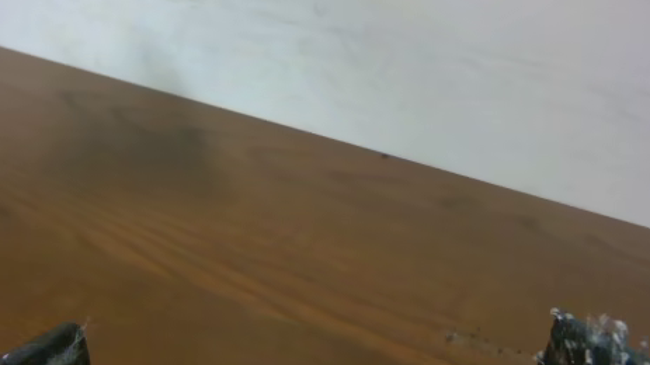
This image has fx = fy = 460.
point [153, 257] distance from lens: 36.4 centimetres.
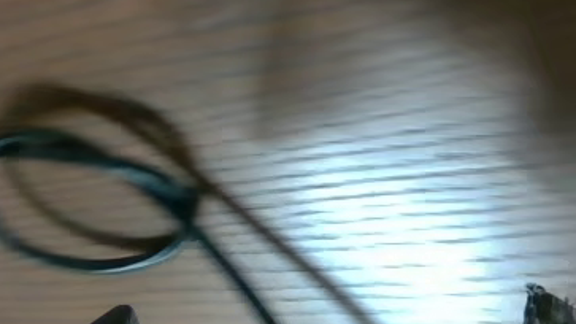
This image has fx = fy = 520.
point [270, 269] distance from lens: 14.6 centimetres.
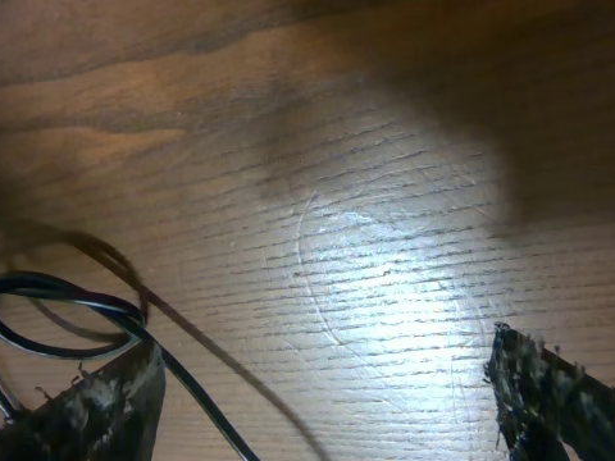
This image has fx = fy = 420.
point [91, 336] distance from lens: 18.1 centimetres.
